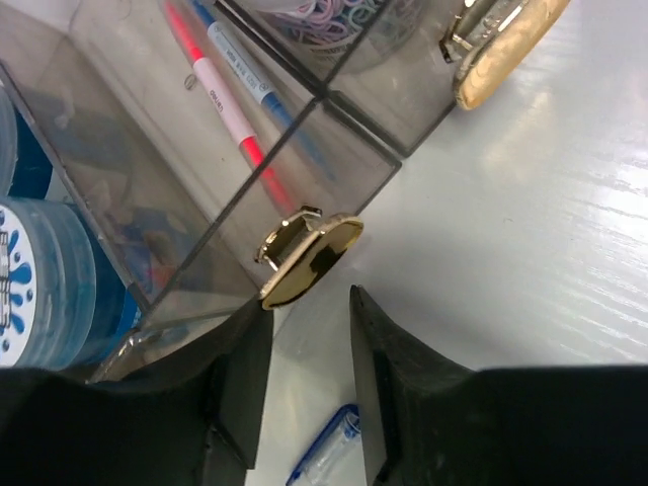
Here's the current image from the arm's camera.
How far apart sideways are the gripper tips and the blue pen at <241, 63>, and in what direction? No need to be exact. Left 31 millimeters.
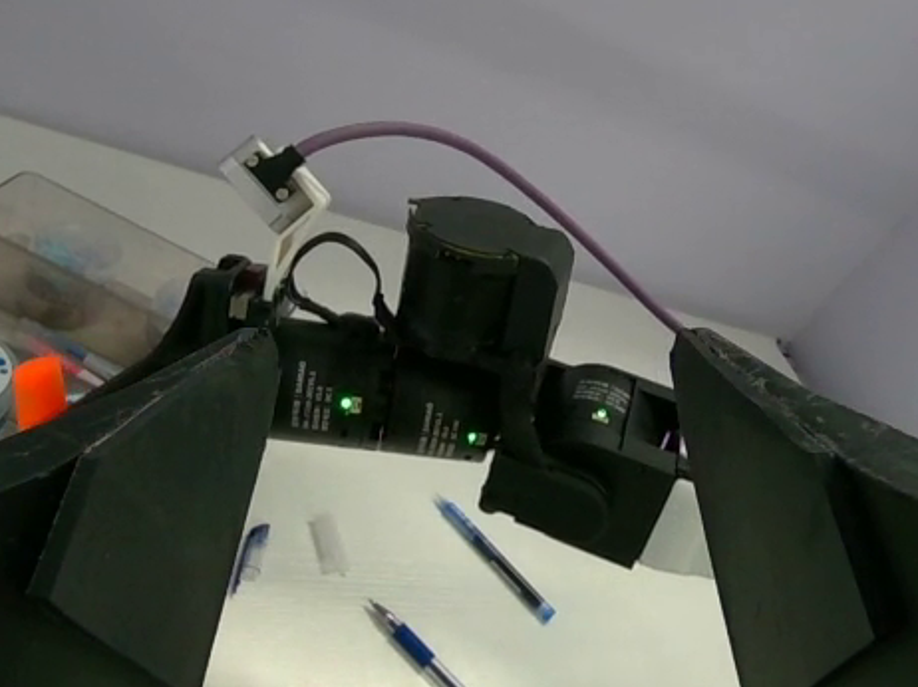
How far apart sideways are the gripper tips and the orange cap, and in what direction? No need to be exact. Left 200 millimeters.
